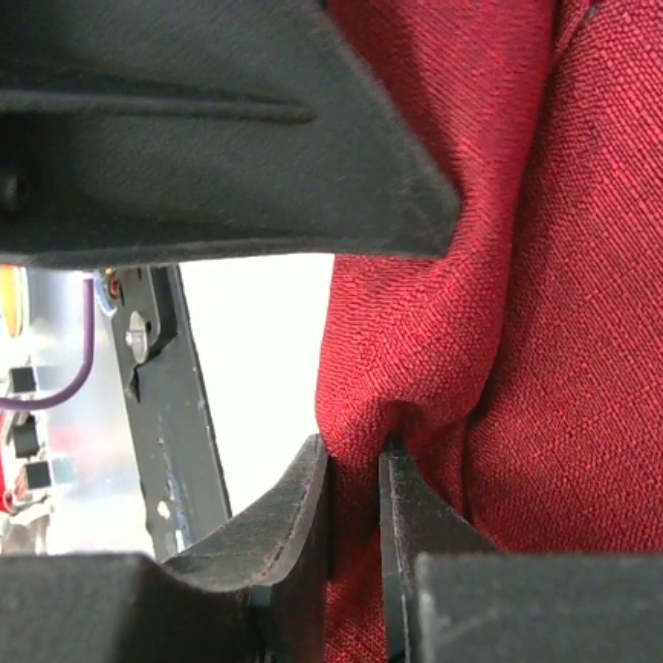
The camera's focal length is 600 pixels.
Please say distance from gripper finger tip until the cloth near (627, 370). In cm, please. Round it. 7
